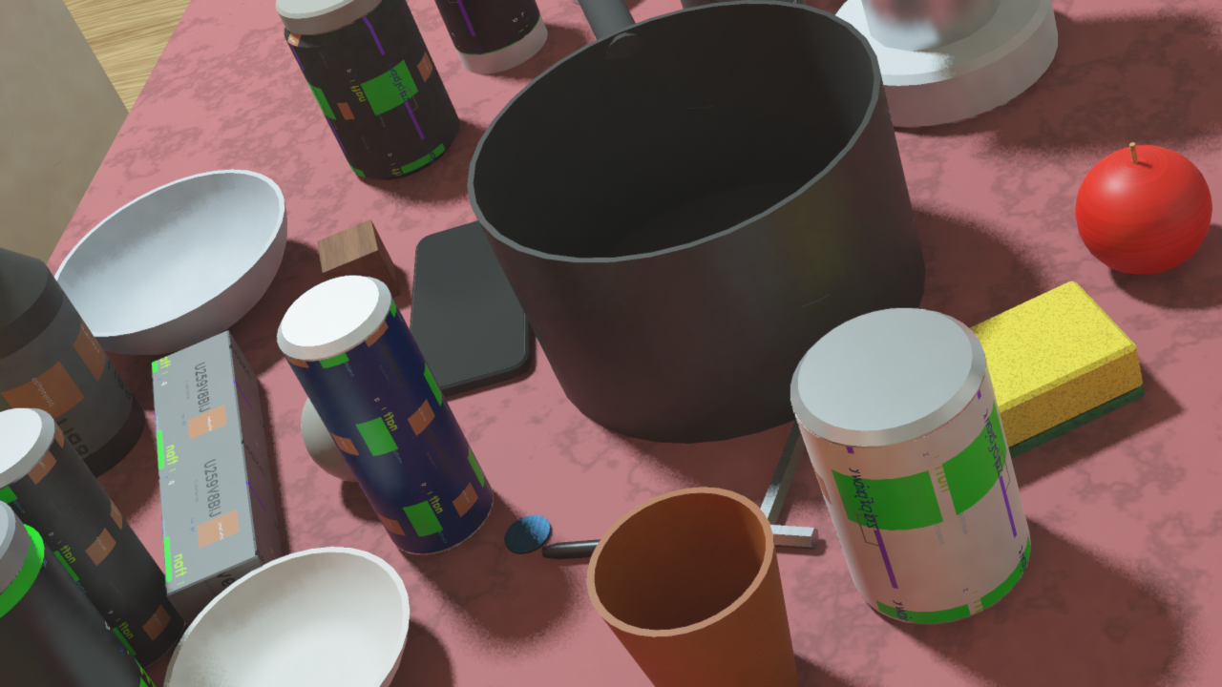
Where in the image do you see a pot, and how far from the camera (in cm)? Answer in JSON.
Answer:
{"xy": [687, 172], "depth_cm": 95.7}

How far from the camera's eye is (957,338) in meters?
0.66

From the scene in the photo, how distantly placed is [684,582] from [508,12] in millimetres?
525

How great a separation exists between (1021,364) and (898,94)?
23.7 cm

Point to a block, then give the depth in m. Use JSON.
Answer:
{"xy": [358, 256], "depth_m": 0.979}

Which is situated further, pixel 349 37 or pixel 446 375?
pixel 349 37

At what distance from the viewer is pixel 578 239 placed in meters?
0.94

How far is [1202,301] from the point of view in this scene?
79.4cm

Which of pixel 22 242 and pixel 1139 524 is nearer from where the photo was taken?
pixel 1139 524

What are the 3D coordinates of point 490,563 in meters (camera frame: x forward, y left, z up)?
(0.814, 0.055, -0.101)

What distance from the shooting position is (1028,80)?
947 mm

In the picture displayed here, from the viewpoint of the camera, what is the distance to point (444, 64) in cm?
118.2

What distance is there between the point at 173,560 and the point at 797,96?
385 millimetres

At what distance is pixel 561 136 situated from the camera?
0.91 meters

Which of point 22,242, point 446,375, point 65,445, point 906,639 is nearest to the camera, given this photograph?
point 906,639

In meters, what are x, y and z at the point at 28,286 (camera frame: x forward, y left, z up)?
(0.906, 0.297, 0.029)

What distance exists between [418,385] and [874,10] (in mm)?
346

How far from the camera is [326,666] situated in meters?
0.79

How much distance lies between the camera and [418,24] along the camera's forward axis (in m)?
1.24
